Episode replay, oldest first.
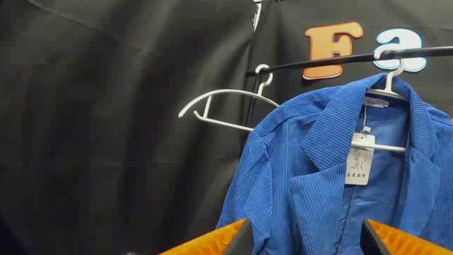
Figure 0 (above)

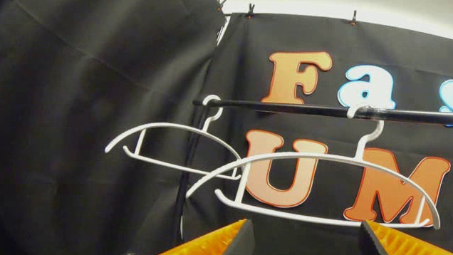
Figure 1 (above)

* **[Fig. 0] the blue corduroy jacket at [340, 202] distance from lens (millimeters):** 249
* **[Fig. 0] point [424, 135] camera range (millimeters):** 237
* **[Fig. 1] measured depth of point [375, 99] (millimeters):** 648
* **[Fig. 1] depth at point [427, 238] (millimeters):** 453
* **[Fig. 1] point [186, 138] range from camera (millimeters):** 969
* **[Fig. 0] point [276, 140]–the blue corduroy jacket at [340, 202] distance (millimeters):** 128
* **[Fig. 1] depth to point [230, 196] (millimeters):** 868
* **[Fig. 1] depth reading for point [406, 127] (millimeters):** 576
